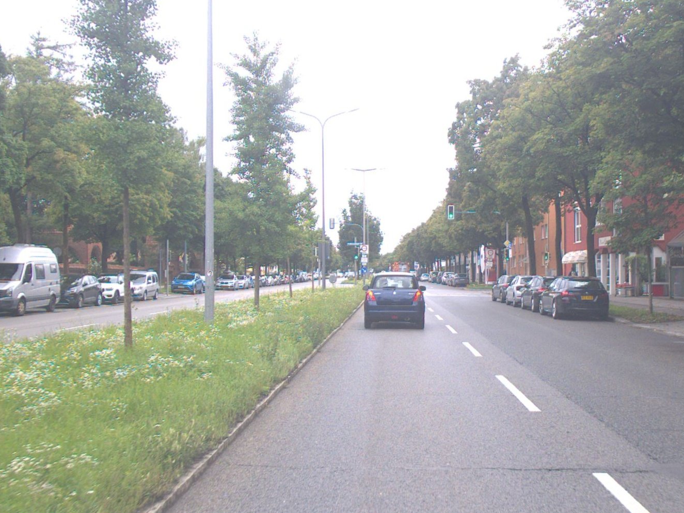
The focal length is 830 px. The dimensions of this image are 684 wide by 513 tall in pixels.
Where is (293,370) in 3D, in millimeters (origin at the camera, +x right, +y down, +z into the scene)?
(-683, 1545, 11913)

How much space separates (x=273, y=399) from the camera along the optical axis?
9756mm

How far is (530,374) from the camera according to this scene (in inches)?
496

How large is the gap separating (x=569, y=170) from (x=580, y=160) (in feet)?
1.85

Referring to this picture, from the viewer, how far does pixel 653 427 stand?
27.0 ft

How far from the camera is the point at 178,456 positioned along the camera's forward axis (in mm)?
5927

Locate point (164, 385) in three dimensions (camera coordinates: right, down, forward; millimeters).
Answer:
(-1727, 1209, 8302)

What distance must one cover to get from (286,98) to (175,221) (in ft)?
155

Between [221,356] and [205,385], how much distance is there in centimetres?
258

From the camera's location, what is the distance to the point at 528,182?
37200mm

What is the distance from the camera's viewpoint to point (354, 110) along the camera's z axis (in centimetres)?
4812

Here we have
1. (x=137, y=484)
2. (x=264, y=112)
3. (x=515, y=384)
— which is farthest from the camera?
(x=264, y=112)

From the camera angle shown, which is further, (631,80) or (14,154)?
(14,154)

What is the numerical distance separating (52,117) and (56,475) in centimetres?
4209

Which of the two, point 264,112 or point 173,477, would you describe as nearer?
point 173,477

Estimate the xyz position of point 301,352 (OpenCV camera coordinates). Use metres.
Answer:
(-0.66, 1.50, 13.77)

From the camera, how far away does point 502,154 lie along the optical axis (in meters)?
35.6

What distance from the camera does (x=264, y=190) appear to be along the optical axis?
23316 millimetres

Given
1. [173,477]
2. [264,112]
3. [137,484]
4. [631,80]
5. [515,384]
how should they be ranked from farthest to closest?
1. [264,112]
2. [631,80]
3. [515,384]
4. [173,477]
5. [137,484]

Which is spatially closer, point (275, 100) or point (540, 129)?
point (275, 100)

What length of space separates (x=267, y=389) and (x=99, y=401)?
2.38 m

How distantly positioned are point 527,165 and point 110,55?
26.1 metres

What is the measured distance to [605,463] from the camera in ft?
22.0
